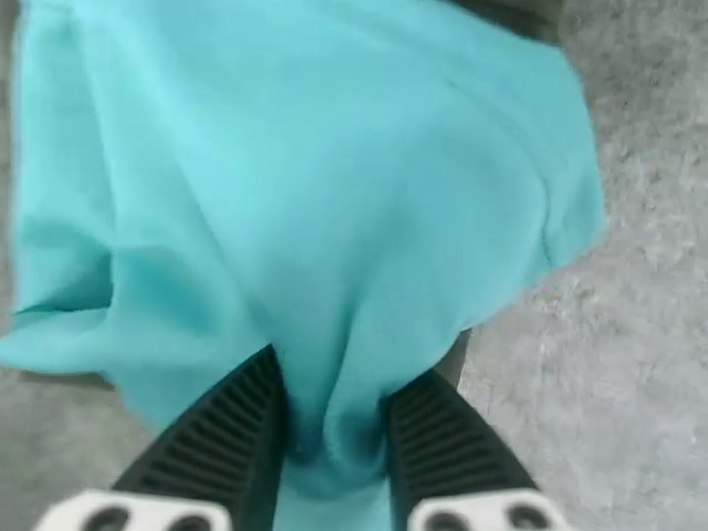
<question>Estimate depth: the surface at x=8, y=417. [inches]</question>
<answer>7.9 in</answer>
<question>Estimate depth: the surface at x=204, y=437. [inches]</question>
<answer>3.6 in</answer>
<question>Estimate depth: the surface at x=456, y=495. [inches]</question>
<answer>3.2 in</answer>
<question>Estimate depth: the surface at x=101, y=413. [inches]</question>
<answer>8.0 in</answer>
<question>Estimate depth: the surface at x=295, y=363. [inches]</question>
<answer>4.9 in</answer>
